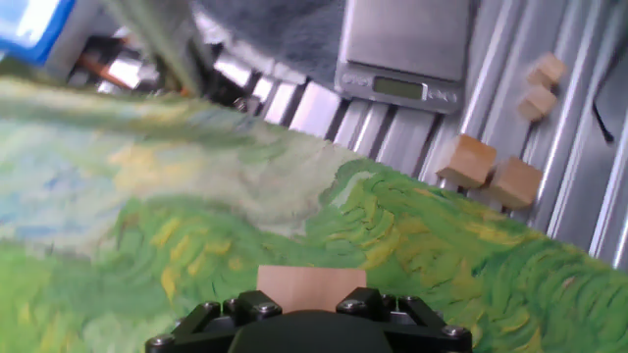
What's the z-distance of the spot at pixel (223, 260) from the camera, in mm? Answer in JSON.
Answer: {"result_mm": 350}
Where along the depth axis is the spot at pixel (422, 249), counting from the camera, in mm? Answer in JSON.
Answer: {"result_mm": 364}
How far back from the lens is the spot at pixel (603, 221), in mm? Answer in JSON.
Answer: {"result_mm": 383}
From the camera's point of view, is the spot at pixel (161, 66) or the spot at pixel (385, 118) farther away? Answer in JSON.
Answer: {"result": "spot at pixel (385, 118)"}
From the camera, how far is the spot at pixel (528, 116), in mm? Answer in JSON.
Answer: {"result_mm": 394}
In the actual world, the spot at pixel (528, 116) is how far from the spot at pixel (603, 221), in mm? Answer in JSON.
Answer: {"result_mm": 110}
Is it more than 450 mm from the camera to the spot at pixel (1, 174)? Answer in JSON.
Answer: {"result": false}
